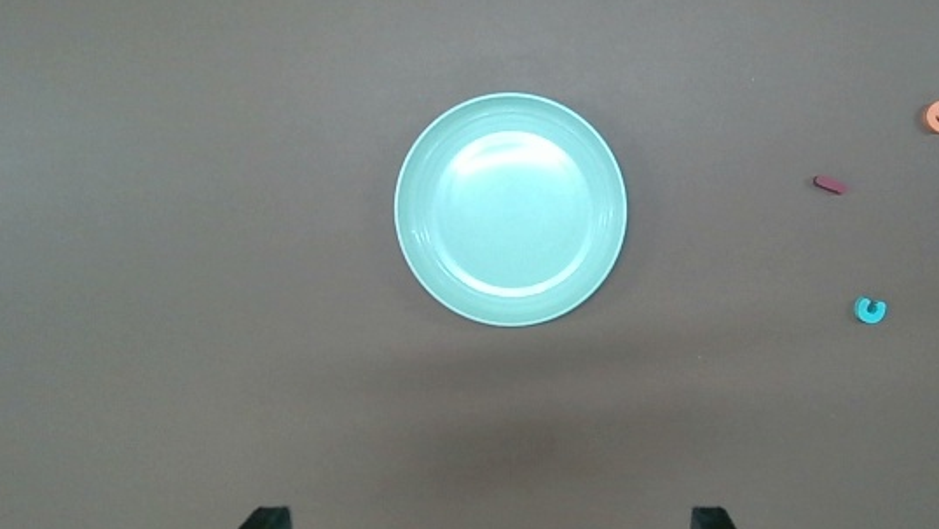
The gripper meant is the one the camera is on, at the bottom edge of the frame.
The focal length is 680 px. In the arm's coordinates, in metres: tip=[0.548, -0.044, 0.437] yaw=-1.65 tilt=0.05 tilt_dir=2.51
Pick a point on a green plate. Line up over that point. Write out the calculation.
Green plate: pixel (508, 192)
Where the gripper would land: (539, 270)
Error right in the picture ≈ -0.025 m
Error up in the picture ≈ 0.068 m
Picture right, in the arm's axes = (cos(yaw), sin(yaw)) = (cos(-1.65), sin(-1.65)) = (-0.079, -0.997)
Picture up, in the arm's axes = (-sin(yaw), cos(yaw)) = (0.997, -0.079)
Move = error right × picture right + error up × picture up = -0.025 × (-0.079, -0.997) + 0.068 × (0.997, -0.079) = (0.070, 0.020) m
New position = tip + move = (0.548, -0.044) + (0.070, 0.020) = (0.618, -0.024) m
Distance to move = √(0.070² + 0.020²) = 0.073 m
Lined up to begin with (within 0.02 m)? 0.073 ≥ 0.02, so no
